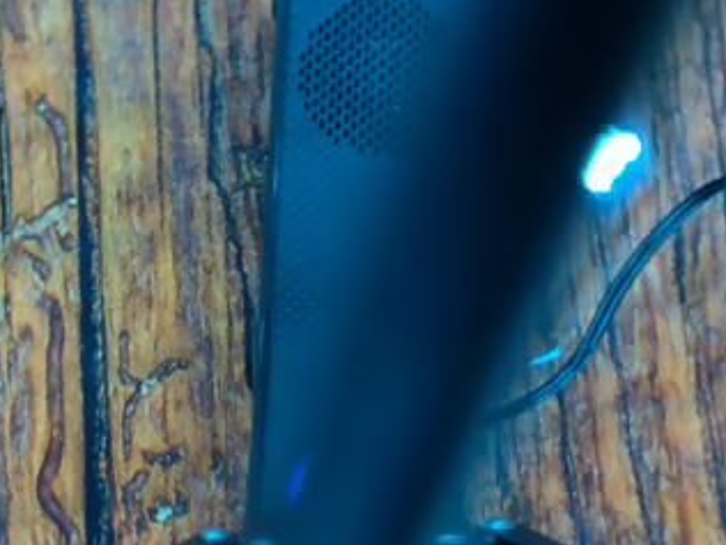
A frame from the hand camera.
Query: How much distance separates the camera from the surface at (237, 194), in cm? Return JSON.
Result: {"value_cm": 33.4}
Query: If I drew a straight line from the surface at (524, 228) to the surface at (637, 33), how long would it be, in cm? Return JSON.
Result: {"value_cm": 7.3}
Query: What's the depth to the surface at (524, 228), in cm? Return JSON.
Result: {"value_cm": 33.7}
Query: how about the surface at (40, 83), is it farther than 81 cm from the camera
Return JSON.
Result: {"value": false}
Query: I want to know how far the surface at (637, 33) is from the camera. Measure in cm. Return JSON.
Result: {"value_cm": 33.5}
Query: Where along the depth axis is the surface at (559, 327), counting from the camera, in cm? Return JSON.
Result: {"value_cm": 33.9}
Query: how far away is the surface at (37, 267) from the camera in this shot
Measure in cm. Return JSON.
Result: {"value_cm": 33.4}
